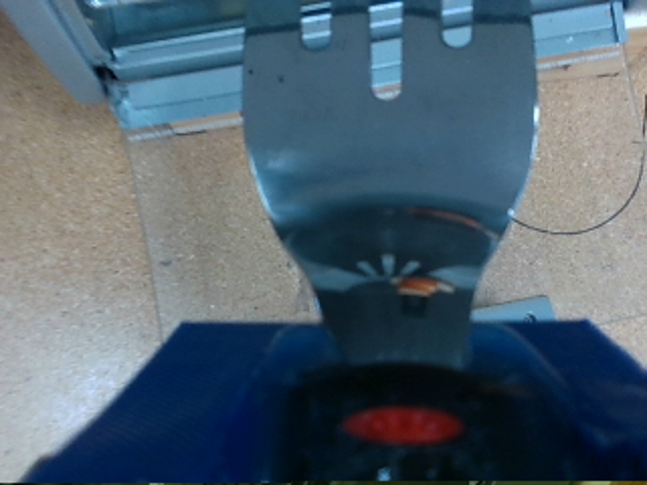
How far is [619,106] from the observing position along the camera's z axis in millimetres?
417

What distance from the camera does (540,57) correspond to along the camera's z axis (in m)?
0.371

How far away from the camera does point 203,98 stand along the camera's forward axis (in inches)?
13.03

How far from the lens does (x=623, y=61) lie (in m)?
0.396

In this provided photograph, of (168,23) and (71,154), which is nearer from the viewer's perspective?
(168,23)

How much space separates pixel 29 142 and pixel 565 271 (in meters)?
0.349

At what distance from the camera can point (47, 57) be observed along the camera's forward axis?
0.926 ft

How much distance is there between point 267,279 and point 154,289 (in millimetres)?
69

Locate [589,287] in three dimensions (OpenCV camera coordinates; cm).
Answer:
(16.2, 3.0, 39.4)

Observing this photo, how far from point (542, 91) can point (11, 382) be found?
382 mm

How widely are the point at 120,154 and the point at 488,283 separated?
0.810 ft

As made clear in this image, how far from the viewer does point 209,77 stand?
1.081 feet

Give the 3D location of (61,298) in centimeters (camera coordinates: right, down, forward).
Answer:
(-16.5, 3.4, 37.8)

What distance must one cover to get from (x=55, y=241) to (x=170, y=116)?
0.120 m

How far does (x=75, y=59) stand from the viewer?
0.948ft

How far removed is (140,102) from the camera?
328mm

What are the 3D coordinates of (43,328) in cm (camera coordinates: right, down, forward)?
(-17.5, 5.2, 37.5)

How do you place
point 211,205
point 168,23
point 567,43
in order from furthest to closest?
point 211,205, point 567,43, point 168,23

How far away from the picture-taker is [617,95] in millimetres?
419

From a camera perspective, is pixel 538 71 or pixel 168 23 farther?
pixel 538 71

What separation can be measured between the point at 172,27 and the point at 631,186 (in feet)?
0.985

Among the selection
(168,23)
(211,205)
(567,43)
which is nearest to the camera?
(168,23)

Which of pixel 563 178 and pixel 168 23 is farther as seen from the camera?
pixel 563 178
